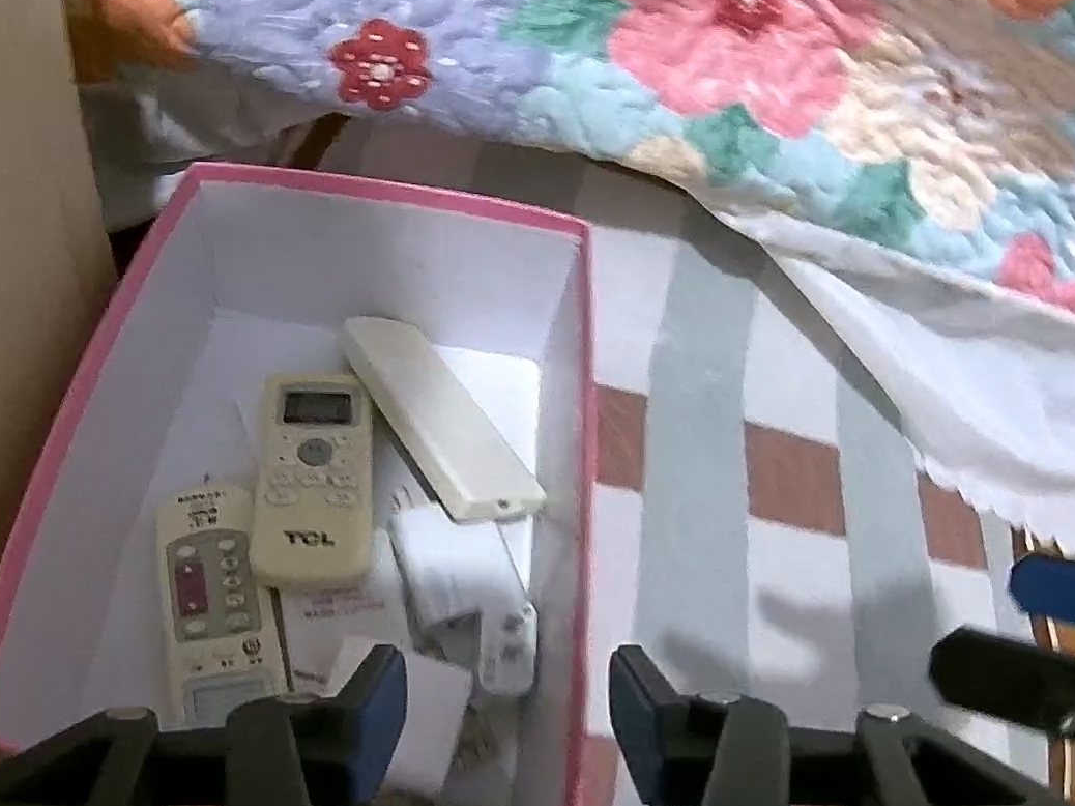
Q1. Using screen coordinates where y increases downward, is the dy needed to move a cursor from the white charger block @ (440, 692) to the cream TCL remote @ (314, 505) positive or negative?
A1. negative

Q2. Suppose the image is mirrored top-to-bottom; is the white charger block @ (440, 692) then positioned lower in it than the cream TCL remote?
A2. no

